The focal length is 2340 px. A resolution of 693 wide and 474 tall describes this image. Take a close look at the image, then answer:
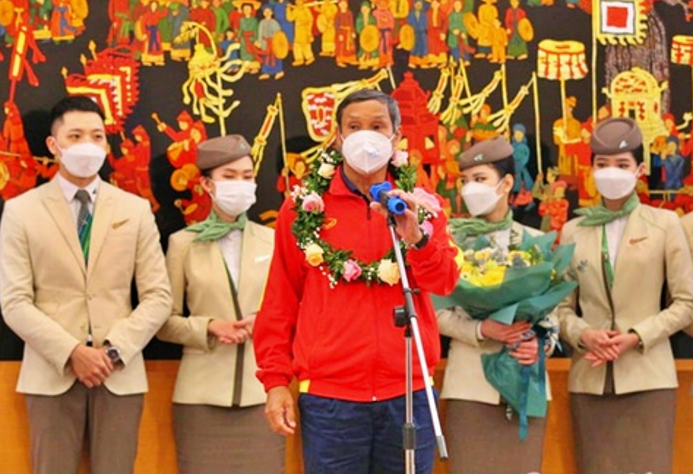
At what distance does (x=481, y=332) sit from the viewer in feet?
34.5

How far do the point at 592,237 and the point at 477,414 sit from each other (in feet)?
3.51

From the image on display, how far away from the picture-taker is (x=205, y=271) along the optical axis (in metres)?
10.8

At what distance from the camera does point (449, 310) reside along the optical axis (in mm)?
10764

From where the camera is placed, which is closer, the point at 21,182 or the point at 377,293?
the point at 377,293

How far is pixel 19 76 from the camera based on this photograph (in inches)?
441

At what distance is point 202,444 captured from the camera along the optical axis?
10.7m

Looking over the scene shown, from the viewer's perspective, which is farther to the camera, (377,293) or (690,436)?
(690,436)

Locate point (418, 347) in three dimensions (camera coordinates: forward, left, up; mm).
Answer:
(6544, -202, -308)

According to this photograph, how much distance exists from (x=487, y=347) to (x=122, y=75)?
2.26m

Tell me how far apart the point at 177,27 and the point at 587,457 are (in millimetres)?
2874

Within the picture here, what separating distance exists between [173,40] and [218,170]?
92cm

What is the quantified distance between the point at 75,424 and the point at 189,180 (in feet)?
5.18

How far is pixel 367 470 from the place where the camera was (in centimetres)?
738

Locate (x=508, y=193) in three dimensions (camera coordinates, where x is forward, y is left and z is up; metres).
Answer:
(11.28, -0.78, 0.21)

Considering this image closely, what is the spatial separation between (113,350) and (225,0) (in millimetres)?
2155

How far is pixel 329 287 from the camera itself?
24.5ft

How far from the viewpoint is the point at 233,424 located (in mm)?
10664

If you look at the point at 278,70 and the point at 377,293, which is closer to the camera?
the point at 377,293

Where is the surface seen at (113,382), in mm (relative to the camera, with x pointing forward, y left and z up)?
(10341, 1030, -642)

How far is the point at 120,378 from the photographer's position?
10.4m
